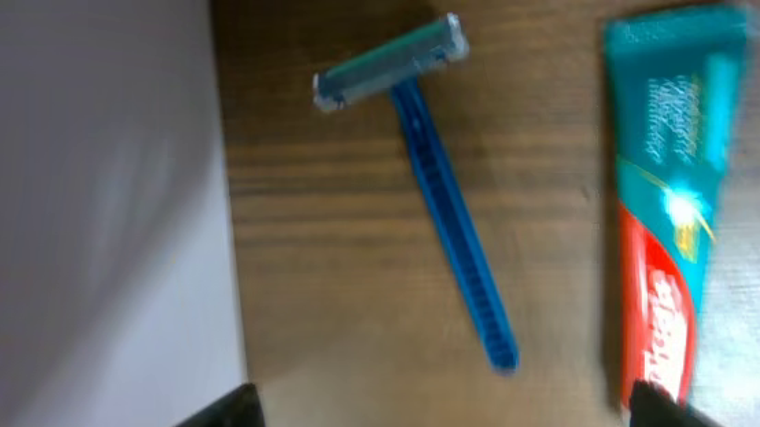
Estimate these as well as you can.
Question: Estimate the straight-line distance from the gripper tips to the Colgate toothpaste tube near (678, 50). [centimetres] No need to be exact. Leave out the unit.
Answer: 11

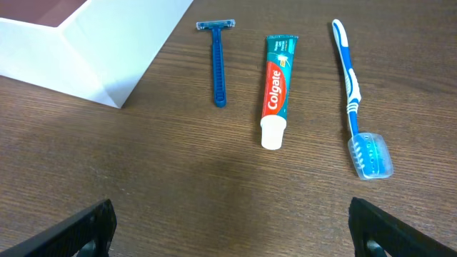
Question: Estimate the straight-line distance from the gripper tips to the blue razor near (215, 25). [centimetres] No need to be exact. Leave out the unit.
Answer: 24

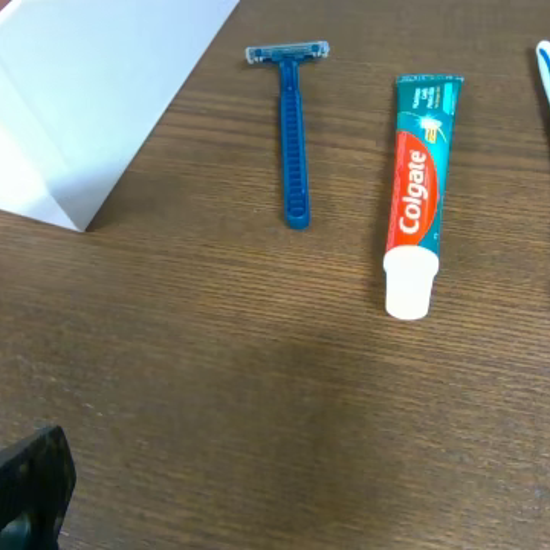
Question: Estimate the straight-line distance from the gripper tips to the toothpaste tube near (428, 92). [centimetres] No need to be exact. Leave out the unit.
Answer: 21

